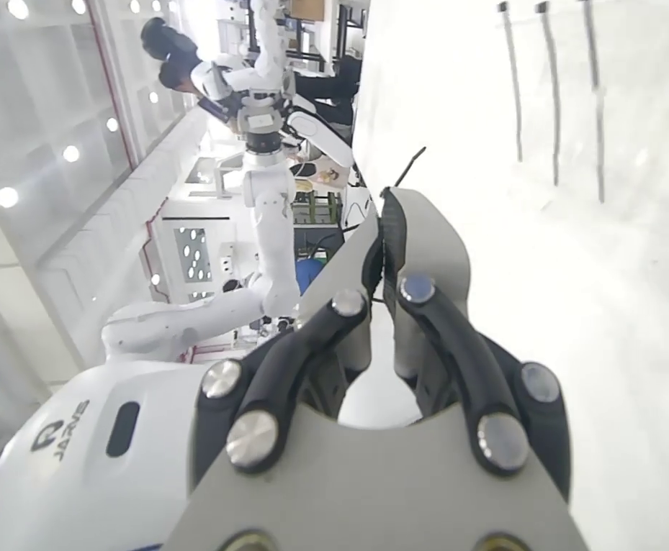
depth check: the spot at pixel (171, 265) vs the spot at pixel (83, 475), which is farther Answer: The spot at pixel (171, 265)
Judging by depth only, is the spot at pixel (634, 71) nearer to the viewer than the spot at pixel (34, 3)? Answer: Yes
Less than 1500 mm between the lens and the spot at pixel (265, 267)? Answer: Yes
Work out how far the spot at pixel (265, 267) is from the spot at pixel (500, 143). [mm] Answer: 631 mm
